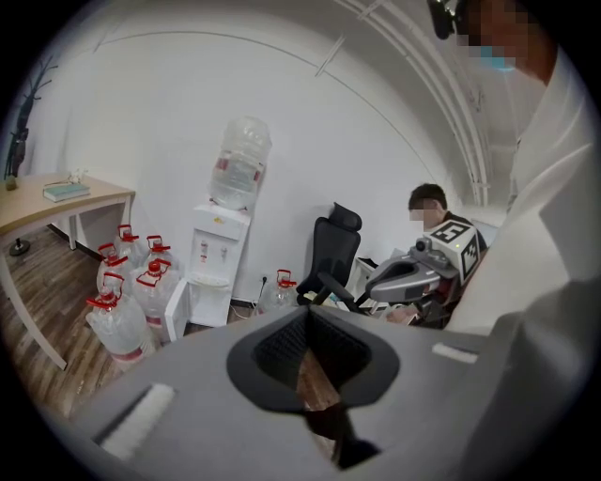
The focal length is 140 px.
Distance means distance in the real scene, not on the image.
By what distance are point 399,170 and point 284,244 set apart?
4.536 ft

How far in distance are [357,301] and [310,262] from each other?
0.530 metres

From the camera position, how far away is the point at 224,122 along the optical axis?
706 mm

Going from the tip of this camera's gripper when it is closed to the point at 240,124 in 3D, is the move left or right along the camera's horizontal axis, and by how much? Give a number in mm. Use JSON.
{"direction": "left", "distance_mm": 304}

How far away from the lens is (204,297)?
789 mm

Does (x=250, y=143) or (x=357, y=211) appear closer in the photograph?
(x=250, y=143)

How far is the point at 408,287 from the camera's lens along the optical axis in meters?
0.154

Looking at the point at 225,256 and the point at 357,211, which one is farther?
the point at 357,211

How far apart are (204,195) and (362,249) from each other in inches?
57.29

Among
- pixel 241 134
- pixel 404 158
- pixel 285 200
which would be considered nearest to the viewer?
pixel 241 134

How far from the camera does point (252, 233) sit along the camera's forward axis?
1.015 m

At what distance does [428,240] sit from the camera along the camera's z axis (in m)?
0.180

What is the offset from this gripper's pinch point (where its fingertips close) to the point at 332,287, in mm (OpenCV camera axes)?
(140, 180, 551)

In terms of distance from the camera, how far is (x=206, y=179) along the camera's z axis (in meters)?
0.799

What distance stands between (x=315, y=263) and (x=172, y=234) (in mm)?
1084

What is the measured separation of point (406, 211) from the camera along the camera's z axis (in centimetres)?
142.3

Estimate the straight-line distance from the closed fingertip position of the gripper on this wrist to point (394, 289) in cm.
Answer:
12.2

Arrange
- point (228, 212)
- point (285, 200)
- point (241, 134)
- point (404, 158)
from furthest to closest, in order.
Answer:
point (404, 158), point (285, 200), point (228, 212), point (241, 134)

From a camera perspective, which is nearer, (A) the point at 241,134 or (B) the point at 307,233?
(A) the point at 241,134

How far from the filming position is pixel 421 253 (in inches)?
7.42

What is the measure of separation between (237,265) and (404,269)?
785 mm

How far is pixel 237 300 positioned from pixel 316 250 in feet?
2.805

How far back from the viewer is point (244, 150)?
606 mm

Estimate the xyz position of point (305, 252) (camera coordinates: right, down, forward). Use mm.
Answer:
(27, 104, 1196)

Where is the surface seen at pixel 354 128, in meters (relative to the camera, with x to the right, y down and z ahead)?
(0.428, -0.922, 0.952)

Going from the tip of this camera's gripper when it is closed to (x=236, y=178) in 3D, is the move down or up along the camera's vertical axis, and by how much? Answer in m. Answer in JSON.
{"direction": "up", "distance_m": 0.365}

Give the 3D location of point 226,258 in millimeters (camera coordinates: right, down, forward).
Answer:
(-437, 109, 759)
